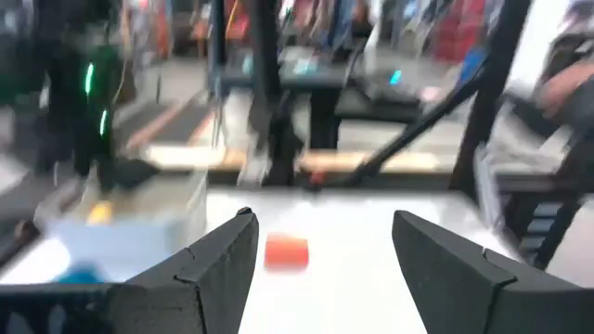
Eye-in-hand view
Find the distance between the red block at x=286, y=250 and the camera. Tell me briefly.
Approximately 40.7 centimetres.
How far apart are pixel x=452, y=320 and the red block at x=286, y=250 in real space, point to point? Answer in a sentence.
That's roughly 34.7 centimetres.
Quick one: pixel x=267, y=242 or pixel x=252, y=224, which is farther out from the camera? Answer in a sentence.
Pixel x=267, y=242 is the more distant one.
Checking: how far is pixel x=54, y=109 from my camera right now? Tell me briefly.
Roughly 31.8 centimetres from the viewpoint.
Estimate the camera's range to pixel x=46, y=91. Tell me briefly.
Approximately 30.9 centimetres.
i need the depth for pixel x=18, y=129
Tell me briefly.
Depth: 30.4 centimetres.
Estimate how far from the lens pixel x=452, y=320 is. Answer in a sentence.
The camera is 7.3 centimetres from pixel x=452, y=320.
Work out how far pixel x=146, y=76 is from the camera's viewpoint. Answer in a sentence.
Pixel x=146, y=76 sits about 466.5 centimetres away.
